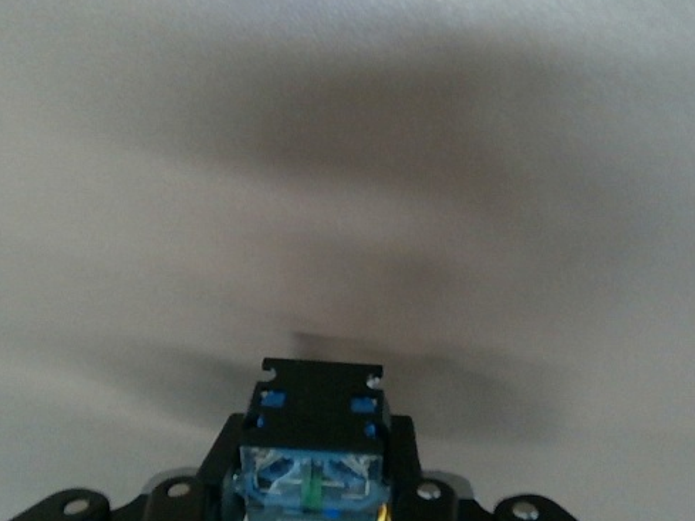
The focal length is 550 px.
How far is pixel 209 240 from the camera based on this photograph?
16.0 centimetres

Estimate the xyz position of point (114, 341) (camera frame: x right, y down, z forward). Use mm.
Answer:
(-75, 26, 180)

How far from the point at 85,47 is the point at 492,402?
0.499ft

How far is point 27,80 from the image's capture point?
5.88 inches

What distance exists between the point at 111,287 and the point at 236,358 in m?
0.044

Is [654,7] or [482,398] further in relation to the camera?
[482,398]

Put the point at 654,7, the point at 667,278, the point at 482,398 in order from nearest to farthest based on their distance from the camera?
the point at 654,7 → the point at 667,278 → the point at 482,398

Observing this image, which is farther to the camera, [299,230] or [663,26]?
[299,230]

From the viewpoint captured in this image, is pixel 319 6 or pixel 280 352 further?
pixel 280 352

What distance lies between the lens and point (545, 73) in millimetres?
129

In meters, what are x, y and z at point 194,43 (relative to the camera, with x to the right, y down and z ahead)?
(-0.039, -0.055, 0.139)

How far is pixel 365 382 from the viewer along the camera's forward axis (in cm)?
14.2

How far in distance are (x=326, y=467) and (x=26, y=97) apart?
0.127 meters

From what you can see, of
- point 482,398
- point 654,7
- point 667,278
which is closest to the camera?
point 654,7

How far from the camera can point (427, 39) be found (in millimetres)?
130

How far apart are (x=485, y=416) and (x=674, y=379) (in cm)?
5.5

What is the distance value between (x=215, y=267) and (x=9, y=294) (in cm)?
7.3

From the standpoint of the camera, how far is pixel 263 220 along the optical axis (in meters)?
0.155

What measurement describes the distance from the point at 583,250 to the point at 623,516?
0.312ft

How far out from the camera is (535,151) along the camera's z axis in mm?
137

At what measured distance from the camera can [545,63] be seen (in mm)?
128

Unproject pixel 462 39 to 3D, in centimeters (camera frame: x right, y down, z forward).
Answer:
(2.7, -5.3, 12.9)

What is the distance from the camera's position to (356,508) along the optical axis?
0.430 feet
